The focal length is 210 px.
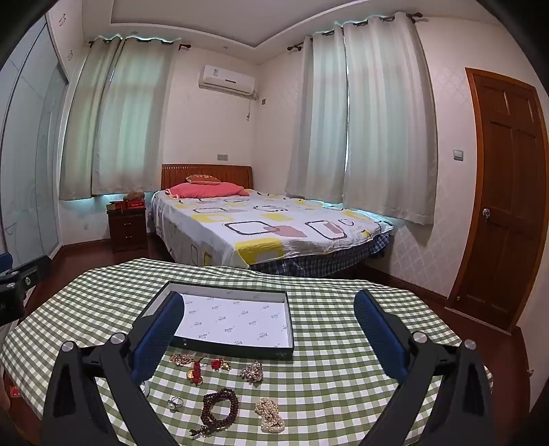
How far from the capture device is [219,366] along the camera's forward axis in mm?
311

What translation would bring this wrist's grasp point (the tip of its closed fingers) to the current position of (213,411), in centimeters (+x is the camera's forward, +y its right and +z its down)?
(9.3, -8.0, 22.3)

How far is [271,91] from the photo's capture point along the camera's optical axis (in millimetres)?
2526

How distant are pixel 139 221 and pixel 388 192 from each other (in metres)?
2.406

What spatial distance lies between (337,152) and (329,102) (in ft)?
1.891

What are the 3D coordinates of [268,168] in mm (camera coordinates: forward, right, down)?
(2805, 24, -920)

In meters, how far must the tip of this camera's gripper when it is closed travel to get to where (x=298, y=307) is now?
0.424

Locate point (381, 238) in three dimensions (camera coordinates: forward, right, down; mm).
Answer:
(1435, 866, 20)

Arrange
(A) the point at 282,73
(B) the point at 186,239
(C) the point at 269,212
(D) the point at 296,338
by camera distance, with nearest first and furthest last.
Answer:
(D) the point at 296,338
(B) the point at 186,239
(C) the point at 269,212
(A) the point at 282,73

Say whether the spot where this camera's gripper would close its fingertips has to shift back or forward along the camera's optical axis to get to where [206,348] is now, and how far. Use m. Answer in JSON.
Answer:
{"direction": "forward", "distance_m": 0.207}

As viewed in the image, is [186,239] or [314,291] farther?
[186,239]

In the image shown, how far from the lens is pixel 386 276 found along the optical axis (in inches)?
64.20

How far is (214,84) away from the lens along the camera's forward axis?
7.431 feet

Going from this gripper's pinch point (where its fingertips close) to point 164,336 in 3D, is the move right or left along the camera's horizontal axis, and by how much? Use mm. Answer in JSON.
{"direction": "left", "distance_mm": 50}

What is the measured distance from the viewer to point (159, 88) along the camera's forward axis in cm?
184.5

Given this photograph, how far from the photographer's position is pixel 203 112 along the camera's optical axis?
243.0 cm

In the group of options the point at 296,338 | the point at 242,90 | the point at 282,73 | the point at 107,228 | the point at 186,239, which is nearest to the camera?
the point at 296,338

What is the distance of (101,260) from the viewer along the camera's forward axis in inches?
65.03

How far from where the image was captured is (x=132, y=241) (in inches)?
77.40

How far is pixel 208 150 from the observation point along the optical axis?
265.2 centimetres

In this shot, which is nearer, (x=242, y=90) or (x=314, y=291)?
(x=314, y=291)

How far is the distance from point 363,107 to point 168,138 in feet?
7.398

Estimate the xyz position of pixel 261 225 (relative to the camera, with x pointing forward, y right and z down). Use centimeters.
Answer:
(106.8, -3.0, -5.1)

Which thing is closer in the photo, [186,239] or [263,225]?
[263,225]

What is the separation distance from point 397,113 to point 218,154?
2.317 m

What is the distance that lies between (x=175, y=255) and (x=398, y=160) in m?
1.862

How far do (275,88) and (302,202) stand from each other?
180.5 cm
